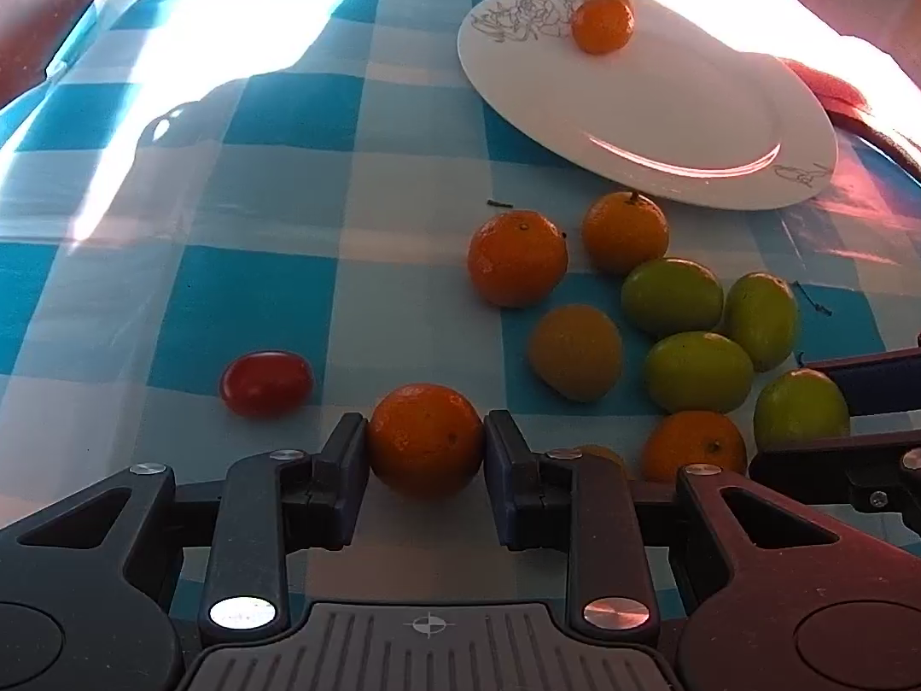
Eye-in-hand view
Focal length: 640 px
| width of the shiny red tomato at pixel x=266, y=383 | 1.9 centimetres |
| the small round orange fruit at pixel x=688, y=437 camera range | 16.2 centimetres |
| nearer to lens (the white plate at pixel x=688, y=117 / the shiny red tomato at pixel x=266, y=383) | The shiny red tomato |
